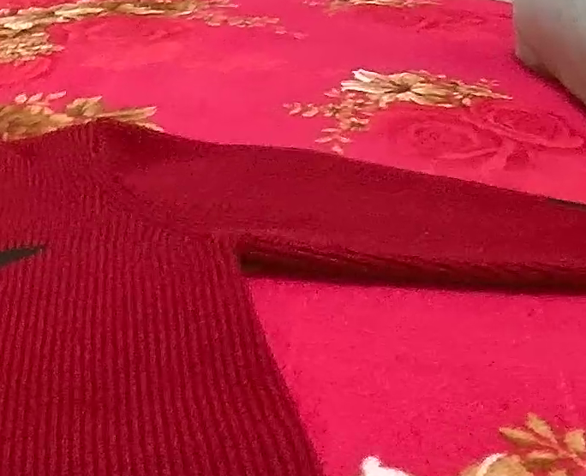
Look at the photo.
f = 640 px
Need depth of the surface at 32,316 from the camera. 12.4 in
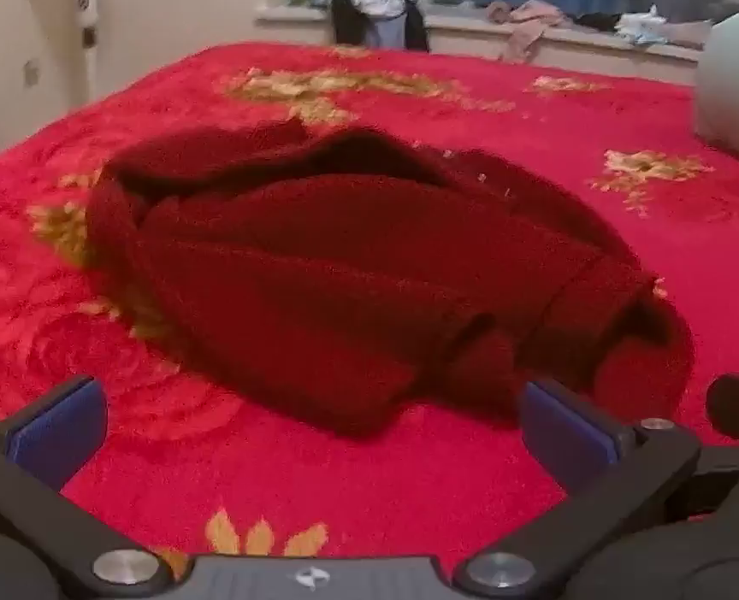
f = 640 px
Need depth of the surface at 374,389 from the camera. 16.3 in
